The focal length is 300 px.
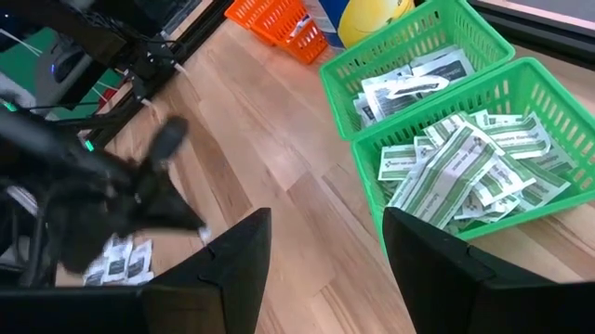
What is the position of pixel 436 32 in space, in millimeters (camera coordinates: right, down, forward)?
(142, -143, 317)

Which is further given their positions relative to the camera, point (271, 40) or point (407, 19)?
point (271, 40)

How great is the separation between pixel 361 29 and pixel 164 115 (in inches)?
17.79

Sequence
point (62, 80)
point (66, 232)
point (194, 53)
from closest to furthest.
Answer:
point (66, 232) → point (194, 53) → point (62, 80)

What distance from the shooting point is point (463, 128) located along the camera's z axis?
0.212 metres

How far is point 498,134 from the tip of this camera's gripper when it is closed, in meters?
0.175

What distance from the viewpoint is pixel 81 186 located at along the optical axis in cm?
24.0

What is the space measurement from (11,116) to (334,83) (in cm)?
28.9

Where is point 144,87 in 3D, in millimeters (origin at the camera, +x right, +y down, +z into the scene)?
(-349, -174, 659)

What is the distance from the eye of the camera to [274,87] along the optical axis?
0.460 meters

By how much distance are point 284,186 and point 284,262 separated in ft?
0.297

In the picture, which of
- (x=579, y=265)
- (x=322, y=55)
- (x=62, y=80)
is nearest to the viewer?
(x=579, y=265)

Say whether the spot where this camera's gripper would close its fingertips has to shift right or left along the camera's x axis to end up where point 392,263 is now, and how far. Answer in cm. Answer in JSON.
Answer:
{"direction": "right", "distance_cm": 1.8}

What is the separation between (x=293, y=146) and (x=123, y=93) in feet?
1.991

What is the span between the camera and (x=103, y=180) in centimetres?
24.8

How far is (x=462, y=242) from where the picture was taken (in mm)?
76

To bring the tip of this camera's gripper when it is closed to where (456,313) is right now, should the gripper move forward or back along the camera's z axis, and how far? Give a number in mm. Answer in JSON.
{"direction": "back", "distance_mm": 45}

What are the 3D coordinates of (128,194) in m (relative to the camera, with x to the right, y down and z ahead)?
(-0.156, 0.025, 0.268)

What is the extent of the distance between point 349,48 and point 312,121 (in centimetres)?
10.0

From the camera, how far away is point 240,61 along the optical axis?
21.51 inches

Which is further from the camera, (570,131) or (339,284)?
(339,284)

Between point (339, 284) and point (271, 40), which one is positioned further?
point (271, 40)

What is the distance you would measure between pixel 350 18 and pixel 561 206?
0.792 feet

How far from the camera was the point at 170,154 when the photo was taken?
26.4 cm

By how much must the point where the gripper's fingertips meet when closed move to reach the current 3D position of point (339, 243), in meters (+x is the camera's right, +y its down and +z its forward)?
(0.026, 0.057, 0.187)

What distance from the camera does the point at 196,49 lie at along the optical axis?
66.6 centimetres

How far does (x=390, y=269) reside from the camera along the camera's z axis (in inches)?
10.30
